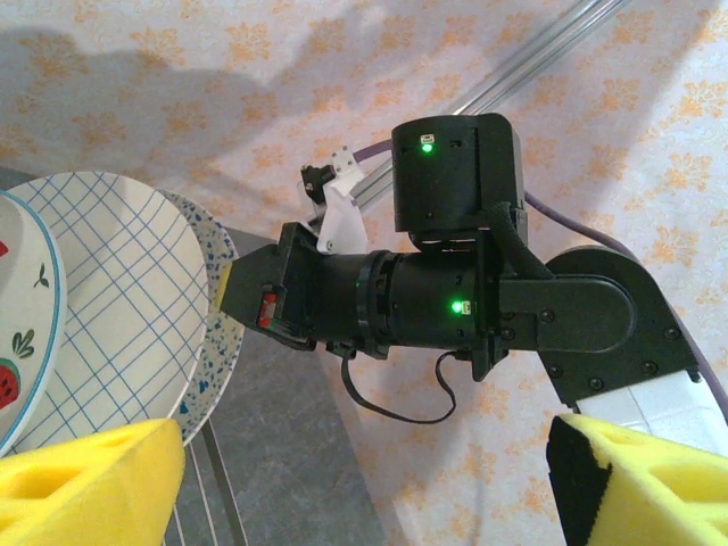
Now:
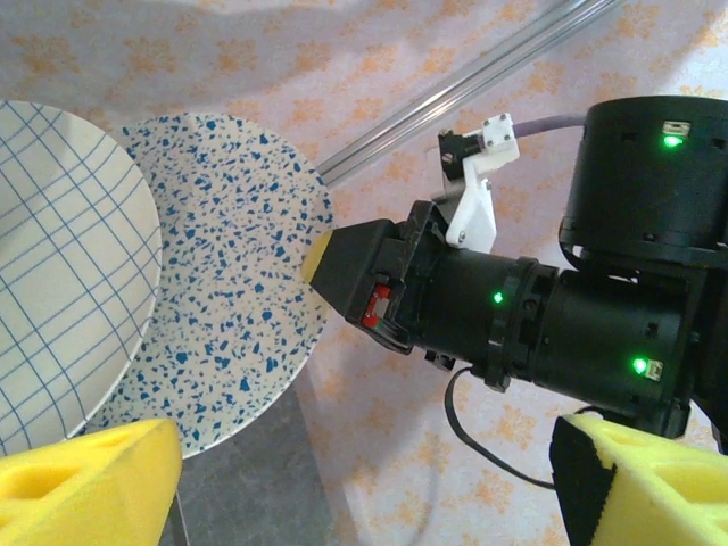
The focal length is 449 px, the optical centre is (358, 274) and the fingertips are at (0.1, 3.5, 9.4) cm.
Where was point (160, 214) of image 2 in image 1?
[204, 254]
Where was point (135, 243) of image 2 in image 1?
[186, 281]
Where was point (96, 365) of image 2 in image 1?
[160, 388]
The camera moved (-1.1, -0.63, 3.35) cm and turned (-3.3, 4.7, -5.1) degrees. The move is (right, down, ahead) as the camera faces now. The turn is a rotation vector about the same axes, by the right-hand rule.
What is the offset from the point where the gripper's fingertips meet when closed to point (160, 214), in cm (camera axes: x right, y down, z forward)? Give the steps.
In image 1: (204, 254)
Lens distortion: small
Corrected for the turn = (204, 254) rotated by (3.3, -4.7, 5.1) degrees = (164, 211)
Disparity in x = 164 - 160 = 4 px, too small to triangulate
Depth ≈ 29.1 cm
Right of the camera = (x - centre x) * depth / focal length = (160 - 358) * 29.1 / 449 = -12.8 cm
Down from the camera = (y - centre y) * depth / focal length = (214 - 274) * 29.1 / 449 = -3.9 cm
From the fingertips = (right, down, depth) - fingertips = (-12.8, -3.9, 29.1) - (0.1, 3.5, 9.4) = (-12.9, -7.4, 19.7) cm
If I closed now, would that point be between the fingertips? no
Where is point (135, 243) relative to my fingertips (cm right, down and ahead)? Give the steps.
In image 1: (186, 281)
Lens distortion: small
Corrected for the turn = (186, 281) rotated by (3.3, -4.7, 5.1) degrees = (143, 237)
Disparity in x = 143 - 135 = 8 px, too small to triangulate
Depth ≈ 27.3 cm
Right of the camera = (x - centre x) * depth / focal length = (135 - 358) * 27.3 / 449 = -13.6 cm
Down from the camera = (y - centre y) * depth / focal length = (243 - 274) * 27.3 / 449 = -1.9 cm
From the fingertips = (right, down, depth) - fingertips = (-13.6, -1.9, 27.3) - (0.1, 3.5, 9.4) = (-13.7, -5.4, 17.9) cm
If I closed now, would that point be between the fingertips? no
